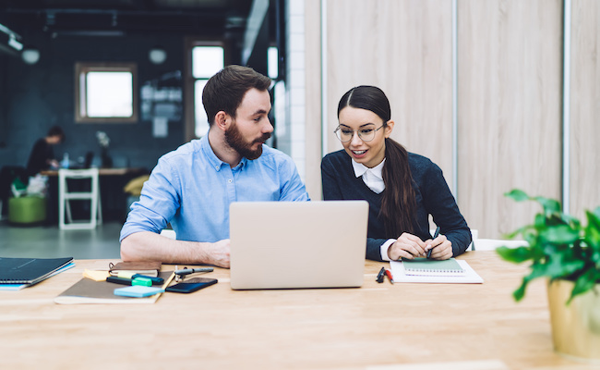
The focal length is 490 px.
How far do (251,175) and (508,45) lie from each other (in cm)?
208

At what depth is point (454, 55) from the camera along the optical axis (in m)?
3.16

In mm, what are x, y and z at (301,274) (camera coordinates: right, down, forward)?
(4, 235, 1301)

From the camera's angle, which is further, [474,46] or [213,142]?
[474,46]

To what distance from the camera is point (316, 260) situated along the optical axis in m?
1.29

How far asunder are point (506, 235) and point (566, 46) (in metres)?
2.86

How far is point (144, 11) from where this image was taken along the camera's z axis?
836 cm

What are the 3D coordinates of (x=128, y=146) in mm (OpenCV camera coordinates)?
(-3254, -728, 9383)

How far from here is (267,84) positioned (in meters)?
2.05

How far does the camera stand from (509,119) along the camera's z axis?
10.5 ft

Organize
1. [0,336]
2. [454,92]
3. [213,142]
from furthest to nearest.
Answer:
[454,92], [213,142], [0,336]

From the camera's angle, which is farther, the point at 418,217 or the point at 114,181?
the point at 114,181

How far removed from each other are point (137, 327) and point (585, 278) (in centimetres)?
85

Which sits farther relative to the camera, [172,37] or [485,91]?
[172,37]

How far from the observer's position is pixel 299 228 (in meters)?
1.24

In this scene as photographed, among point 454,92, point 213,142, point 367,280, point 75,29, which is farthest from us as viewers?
point 75,29

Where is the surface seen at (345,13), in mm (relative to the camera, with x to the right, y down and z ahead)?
(286, -1072, 3090)

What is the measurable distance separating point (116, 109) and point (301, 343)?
30.5 ft

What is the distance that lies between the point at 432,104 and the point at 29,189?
6762mm

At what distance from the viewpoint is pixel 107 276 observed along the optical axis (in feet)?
4.67

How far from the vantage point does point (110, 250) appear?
5359 millimetres

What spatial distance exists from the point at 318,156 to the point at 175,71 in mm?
7016

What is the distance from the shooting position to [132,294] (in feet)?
4.06
